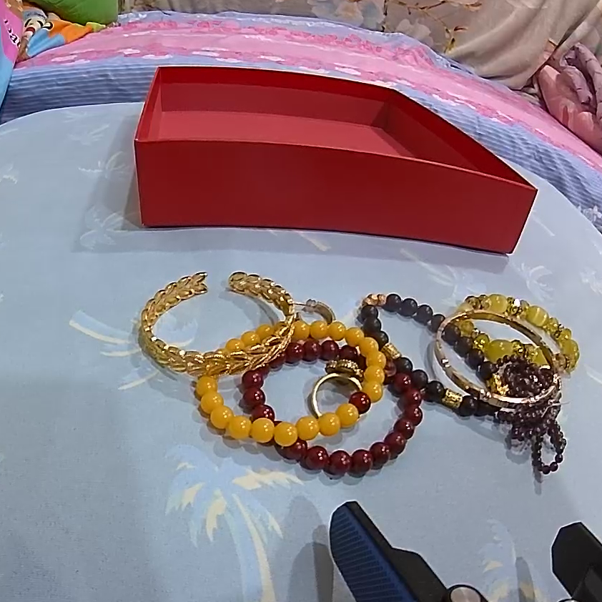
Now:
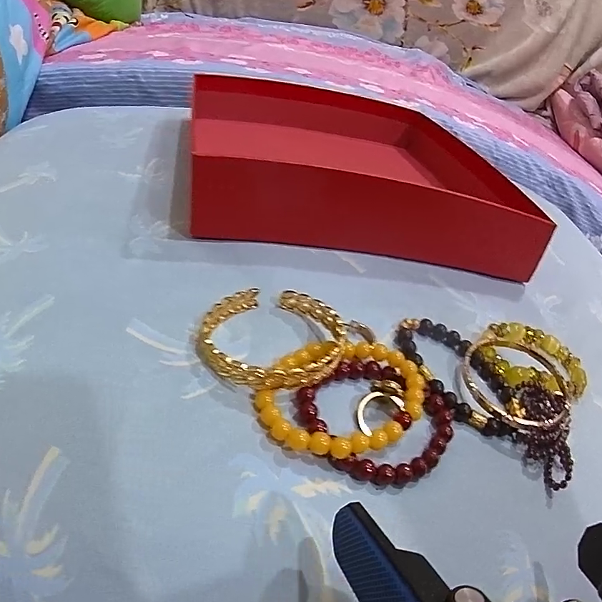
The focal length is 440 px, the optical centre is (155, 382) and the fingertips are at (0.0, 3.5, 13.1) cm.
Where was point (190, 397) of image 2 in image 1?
[128, 388]
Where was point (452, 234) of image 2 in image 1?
[427, 206]
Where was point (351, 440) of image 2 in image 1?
[297, 426]
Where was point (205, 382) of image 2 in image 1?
[145, 371]
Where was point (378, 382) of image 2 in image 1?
[334, 362]
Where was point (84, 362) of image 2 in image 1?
[25, 357]
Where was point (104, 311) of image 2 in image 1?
[50, 306]
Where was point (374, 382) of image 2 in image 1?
[331, 362]
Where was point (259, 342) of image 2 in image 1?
[208, 327]
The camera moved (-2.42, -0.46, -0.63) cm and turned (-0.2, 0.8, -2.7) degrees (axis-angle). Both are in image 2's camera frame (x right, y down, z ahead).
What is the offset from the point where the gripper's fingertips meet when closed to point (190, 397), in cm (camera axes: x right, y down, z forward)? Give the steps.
Match in image 1: (128, 388)
Lens distortion: small
Without the rotation = (128, 388) rotated by (0.2, -0.8, 2.7) degrees = (122, 385)
Shift in x = 122 - 190 = -68 px
Pixels from centre = 122 - 155 = -33 px
Depth = (focal length · move right - pixels from centre · move ahead) / shift = (440 · (-2.42) - (-33) · (-0.63)) / (-68) = (-1064.8 - 20.79) / (-68) = -1085.59 / (-68) = 16.0 cm
Right of the camera = (x - centre x) · depth / focal length = (190 - 155) · 16.0 / 440 = 1.3 cm
Down from the camera = (y - centre y) · depth / focal length = (397 - 382) · 16.0 / 440 = 0.5 cm
From the fingertips = (right, down, depth) - fingertips = (1.3, 0.5, 16.0) - (0.0, 3.5, 13.1) = (1.3, -3.0, 2.9) cm
Between the fingers? no
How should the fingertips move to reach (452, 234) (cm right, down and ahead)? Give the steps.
Match in image 1: (427, 206)
Lens distortion: too large to triangulate
Estimated depth ≈ 20.1 cm
Right of the camera ≈ 17.2 cm
Down from the camera ≈ -8.6 cm
From the fingertips = (right, down, depth) - fingertips = (17.2, -8.6, 20.1) - (0.0, 3.5, 13.1) = (17.2, -12.1, 7.0) cm
Between the fingers? no
